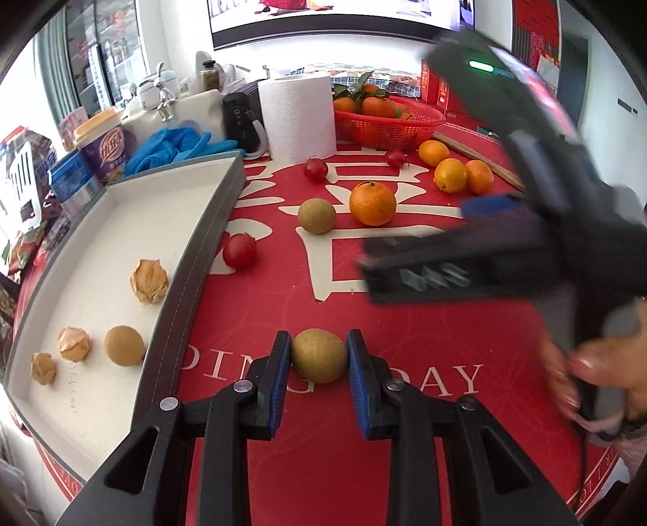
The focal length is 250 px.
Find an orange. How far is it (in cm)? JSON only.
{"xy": [372, 203], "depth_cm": 16.5}
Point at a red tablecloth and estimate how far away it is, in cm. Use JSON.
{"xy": [316, 465], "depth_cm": 9.0}
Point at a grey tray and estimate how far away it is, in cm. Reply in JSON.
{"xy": [194, 259], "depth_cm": 14.4}
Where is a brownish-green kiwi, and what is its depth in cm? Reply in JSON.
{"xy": [320, 355], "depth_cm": 10.3}
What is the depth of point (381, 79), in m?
1.129
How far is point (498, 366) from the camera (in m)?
0.110
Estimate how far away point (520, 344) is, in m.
0.116
